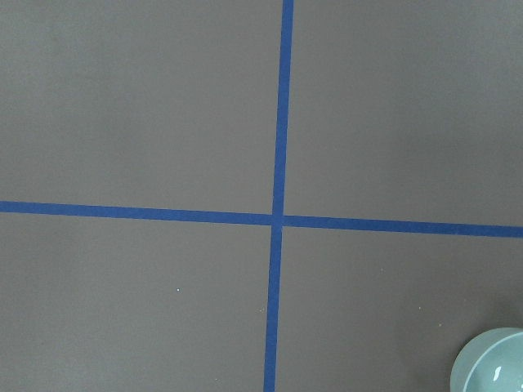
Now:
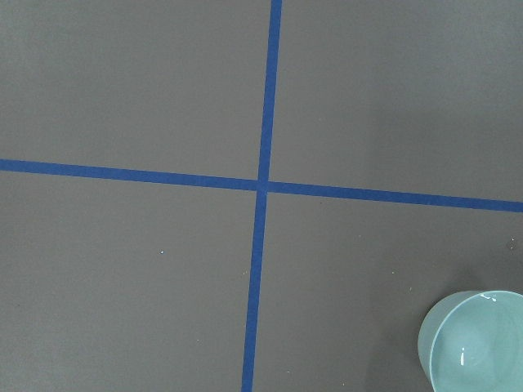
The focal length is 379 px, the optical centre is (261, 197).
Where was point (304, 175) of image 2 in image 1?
[320, 208]
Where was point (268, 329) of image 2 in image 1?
[288, 369]
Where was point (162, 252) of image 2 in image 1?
[178, 290]
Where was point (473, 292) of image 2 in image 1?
[511, 330]
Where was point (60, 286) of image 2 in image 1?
[81, 324]
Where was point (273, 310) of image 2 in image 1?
[292, 349]
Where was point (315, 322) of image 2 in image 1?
[337, 361]
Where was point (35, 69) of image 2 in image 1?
[55, 115]
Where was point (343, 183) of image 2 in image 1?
[362, 214]
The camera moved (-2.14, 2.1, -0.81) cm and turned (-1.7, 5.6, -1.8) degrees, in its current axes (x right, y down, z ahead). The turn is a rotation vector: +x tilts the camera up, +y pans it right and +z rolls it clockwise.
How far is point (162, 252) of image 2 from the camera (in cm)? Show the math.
In image 1: (178, 290)
Lens distortion: small
With the camera's turn undone = (178, 290) rotated by (1.7, -5.6, 1.8) degrees = (136, 277)
Shift in x = 136 - 162 = -26 px
Pixels from centre = 136 - 261 = -125 px
Depth = (focal length * move right - pixels from centre * move ahead) / shift = (379 * (-2.14) - (-125) * (-0.81)) / (-26) = (-811.06 - 101.25) / (-26) = -912.31 / (-26) = 35.1 cm
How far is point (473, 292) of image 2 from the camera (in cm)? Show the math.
In image 1: (511, 330)
Lens distortion: small
With the camera's turn undone = (511, 330) rotated by (1.7, -5.6, 1.8) degrees = (455, 317)
Shift in y = 317 - 292 = 25 px
Pixels from centre = 317 - 197 = 120 px
Depth = (focal length * move down - pixels from centre * move ahead) / shift = (379 * 2.1 - 120 * (-0.81)) / 25 = (795.9 - (-97.2)) / 25 = 893.1 / 25 = 35.7 cm
